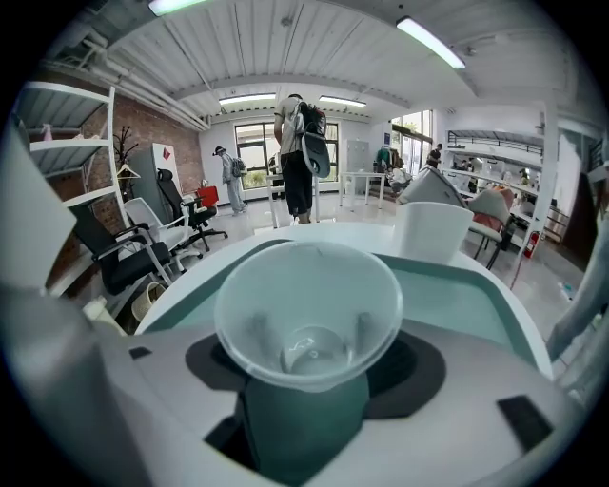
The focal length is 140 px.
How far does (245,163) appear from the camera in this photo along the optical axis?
4.208 meters

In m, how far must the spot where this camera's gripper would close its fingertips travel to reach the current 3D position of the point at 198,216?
2.032

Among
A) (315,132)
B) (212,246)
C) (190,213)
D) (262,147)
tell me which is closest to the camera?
(315,132)

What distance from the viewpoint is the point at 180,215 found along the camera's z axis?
146.1 cm

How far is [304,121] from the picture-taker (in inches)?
42.70

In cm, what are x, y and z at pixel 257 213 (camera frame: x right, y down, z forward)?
(-118.9, -65.3, 315.4)

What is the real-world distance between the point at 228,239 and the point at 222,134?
3941 mm

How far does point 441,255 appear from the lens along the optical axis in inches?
5.86

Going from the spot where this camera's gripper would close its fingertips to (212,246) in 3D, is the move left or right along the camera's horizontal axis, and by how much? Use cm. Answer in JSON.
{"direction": "left", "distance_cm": 130.1}

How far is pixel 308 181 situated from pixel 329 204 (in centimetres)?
209.1

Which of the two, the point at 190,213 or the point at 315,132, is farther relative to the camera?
the point at 190,213

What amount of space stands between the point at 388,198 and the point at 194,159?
5.736 metres

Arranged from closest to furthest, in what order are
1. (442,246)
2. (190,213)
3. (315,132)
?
(442,246)
(315,132)
(190,213)

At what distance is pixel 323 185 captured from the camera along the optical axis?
5129mm

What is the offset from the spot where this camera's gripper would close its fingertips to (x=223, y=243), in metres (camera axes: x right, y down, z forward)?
(-1.194, -0.036, 1.721)

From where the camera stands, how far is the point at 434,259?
15.4 centimetres

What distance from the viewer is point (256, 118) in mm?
3541

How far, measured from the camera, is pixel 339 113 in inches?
151.74

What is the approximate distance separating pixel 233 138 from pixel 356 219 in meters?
4.451

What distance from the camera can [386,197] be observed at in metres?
3.952

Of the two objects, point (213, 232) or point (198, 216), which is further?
point (213, 232)

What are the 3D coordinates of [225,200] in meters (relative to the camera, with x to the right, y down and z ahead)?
(-2.795, -1.387, 4.271)

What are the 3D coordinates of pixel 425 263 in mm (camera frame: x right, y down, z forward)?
(153, 29, 156)

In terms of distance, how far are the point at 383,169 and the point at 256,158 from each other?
463.9cm

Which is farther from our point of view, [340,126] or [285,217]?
[340,126]

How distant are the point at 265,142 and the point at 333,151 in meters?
2.431
